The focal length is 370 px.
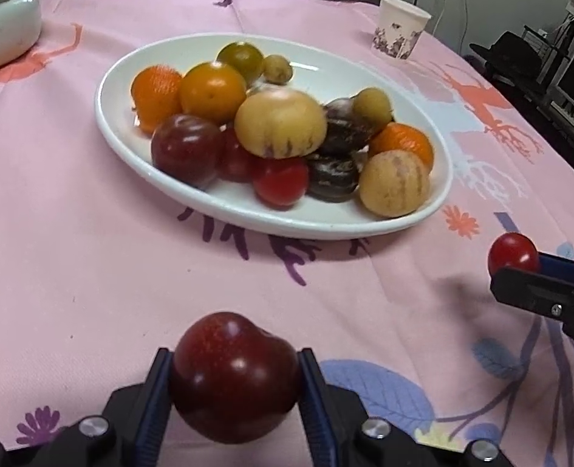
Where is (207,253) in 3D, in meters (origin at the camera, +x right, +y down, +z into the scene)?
(-0.040, 0.010, 0.188)

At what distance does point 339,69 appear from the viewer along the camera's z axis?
0.336m

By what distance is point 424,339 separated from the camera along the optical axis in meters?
0.189

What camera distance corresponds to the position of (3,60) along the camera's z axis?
0.263m

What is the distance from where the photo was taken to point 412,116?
0.983 feet

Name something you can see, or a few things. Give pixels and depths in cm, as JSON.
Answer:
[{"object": "paper cup", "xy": [401, 27], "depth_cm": 41.7}, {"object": "white oval plate", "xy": [124, 118], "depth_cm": 21.9}, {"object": "red tomato", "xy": [513, 252], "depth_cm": 16.5}, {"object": "dark red plum", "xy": [234, 374], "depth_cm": 9.2}]

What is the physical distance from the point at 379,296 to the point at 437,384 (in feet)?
0.189

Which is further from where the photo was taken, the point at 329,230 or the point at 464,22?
the point at 464,22

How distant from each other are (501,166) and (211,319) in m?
0.363

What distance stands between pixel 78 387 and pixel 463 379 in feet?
0.631

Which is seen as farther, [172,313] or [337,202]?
[337,202]

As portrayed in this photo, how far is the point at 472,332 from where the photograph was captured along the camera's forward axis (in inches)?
7.91

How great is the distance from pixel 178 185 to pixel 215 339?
87 millimetres

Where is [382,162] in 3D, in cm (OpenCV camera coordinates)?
(5.3, -3.9, 19.7)

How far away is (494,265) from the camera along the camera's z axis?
172mm

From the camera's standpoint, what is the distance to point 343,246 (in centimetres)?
21.2

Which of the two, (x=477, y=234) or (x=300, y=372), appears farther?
(x=477, y=234)

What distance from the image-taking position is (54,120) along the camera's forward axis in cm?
22.3
